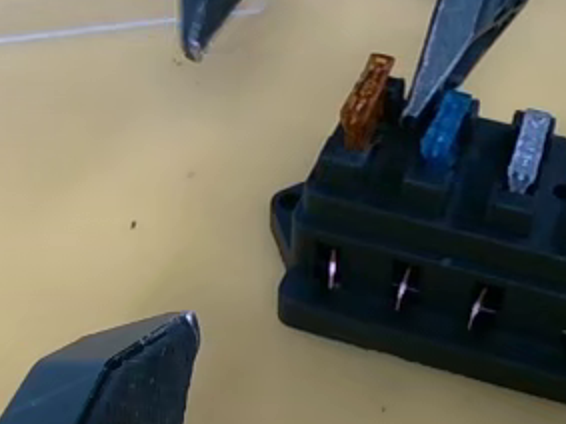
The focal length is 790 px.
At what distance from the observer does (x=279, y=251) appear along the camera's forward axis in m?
0.18

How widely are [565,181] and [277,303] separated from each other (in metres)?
0.06

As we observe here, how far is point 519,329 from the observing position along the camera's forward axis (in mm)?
151

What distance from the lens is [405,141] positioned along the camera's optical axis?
15.6cm

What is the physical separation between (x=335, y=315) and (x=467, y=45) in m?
0.06

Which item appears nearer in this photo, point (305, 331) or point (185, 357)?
point (185, 357)

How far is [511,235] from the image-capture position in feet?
0.48

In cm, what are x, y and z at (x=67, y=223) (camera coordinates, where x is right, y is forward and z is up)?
(-4.7, 18.0, -0.3)

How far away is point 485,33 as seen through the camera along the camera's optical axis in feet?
0.50

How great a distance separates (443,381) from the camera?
0.16 metres

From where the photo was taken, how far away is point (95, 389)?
7.3 centimetres

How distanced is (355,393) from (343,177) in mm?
43

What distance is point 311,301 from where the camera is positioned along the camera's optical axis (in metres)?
0.16

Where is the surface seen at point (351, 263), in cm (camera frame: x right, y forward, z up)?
(1.3, 15.4, -1.0)

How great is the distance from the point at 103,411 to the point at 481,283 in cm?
9.3

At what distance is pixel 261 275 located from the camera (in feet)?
0.57

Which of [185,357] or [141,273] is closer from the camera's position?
[185,357]

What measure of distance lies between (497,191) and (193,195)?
72 millimetres

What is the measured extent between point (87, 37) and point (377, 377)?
0.394ft

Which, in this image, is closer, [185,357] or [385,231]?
[185,357]

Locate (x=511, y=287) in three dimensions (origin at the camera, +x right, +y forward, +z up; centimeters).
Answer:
(4.3, 14.5, -1.4)
